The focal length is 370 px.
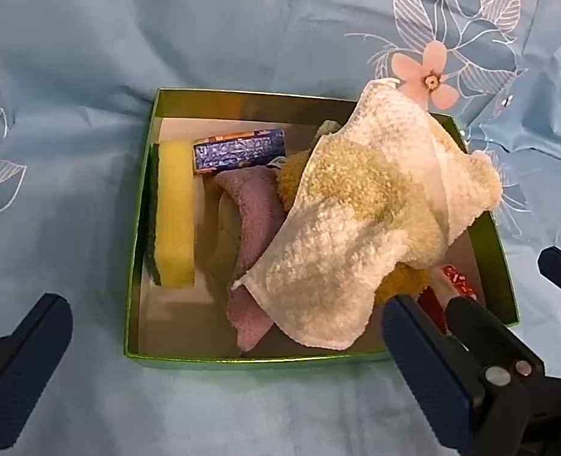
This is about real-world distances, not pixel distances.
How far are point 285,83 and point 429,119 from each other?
13.2cm

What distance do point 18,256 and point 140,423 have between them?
0.160m

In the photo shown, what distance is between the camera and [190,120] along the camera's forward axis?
0.971 ft

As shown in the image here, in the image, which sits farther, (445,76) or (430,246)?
(445,76)

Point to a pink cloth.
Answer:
[252, 220]

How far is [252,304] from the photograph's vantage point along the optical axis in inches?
7.16

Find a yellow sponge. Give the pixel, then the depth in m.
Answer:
[174,214], 0.224 m

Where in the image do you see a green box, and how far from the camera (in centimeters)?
(134,280), 19.8 centimeters

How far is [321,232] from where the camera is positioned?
15.8 cm

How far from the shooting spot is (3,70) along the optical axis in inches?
9.36

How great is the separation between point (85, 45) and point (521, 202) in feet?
1.680

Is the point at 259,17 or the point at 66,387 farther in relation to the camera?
the point at 259,17

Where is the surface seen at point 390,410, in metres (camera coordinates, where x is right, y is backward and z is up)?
(0.089, -0.258, -0.143)

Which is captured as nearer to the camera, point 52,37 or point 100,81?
point 52,37

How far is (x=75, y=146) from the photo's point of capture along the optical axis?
29.4cm

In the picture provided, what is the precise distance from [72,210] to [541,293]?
1.574ft

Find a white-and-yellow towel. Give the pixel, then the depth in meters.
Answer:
(370, 220), 0.158 meters

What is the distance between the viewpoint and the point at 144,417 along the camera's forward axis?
0.722ft

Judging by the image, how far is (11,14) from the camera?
0.200 metres

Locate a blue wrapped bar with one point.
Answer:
(239,150)

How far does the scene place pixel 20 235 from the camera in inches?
9.73

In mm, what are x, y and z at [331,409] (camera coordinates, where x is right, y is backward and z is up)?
(41, -250, -134)
